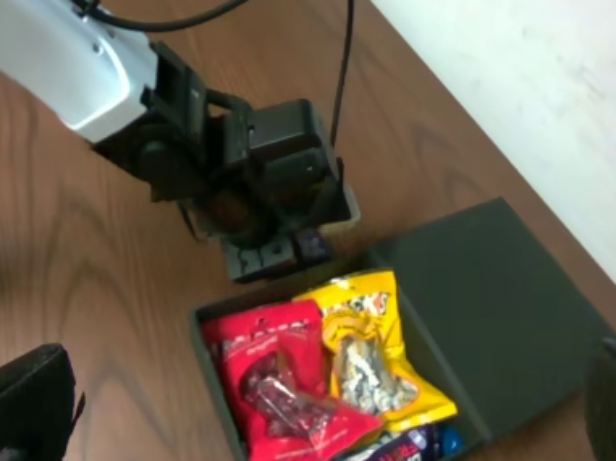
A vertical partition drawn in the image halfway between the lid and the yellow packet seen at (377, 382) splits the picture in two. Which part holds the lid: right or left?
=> right
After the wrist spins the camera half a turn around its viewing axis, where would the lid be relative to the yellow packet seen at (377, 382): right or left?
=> left
